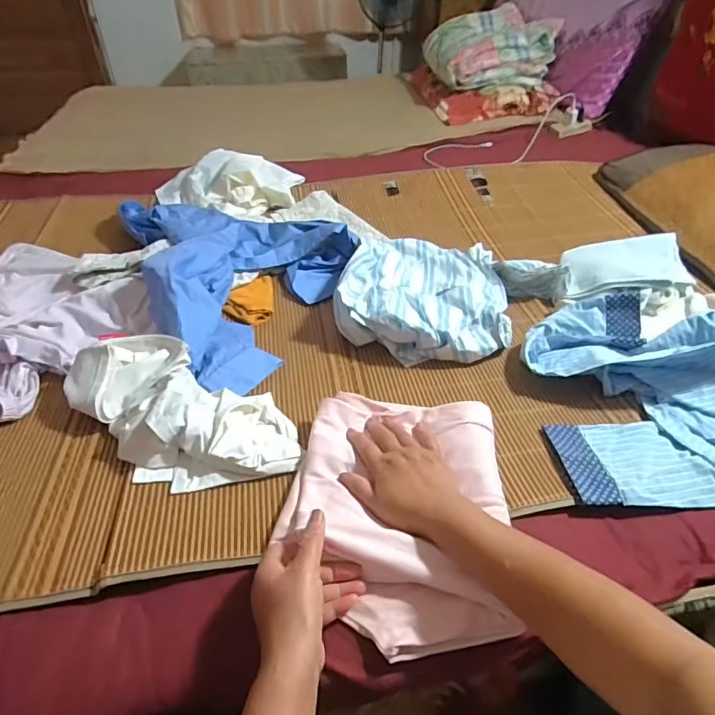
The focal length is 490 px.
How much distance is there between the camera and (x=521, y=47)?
1.71 meters

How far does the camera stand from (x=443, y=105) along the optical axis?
5.855 feet

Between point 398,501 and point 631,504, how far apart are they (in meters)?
0.27

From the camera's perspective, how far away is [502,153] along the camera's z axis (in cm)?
146.5

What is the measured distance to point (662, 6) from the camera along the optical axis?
57.27 inches

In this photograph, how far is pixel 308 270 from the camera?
3.154 ft

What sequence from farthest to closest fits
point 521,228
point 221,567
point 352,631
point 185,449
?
point 521,228 → point 185,449 → point 221,567 → point 352,631

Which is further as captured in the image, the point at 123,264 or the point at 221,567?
the point at 123,264

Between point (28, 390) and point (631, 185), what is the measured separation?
1302mm

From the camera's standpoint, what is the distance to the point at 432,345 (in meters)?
0.72

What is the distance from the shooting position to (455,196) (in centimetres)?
122.8

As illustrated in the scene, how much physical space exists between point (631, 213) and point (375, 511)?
99.7 centimetres

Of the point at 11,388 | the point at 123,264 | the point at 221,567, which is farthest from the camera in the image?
the point at 123,264

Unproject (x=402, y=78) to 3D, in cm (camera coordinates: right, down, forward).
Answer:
(20.4, -125.3, 221.7)

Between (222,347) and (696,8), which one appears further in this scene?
(696,8)

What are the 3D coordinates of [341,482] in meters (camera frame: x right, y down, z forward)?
(-0.018, 0.141, 0.560)

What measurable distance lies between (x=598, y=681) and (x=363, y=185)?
1149mm

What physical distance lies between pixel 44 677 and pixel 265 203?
38.41 inches

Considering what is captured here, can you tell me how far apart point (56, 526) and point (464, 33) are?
2007mm

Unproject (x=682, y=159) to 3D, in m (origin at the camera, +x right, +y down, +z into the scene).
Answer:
(0.762, -0.464, 1.156)

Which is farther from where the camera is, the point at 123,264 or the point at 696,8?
the point at 696,8

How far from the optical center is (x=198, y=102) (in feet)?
6.73

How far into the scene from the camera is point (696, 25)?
1277 millimetres
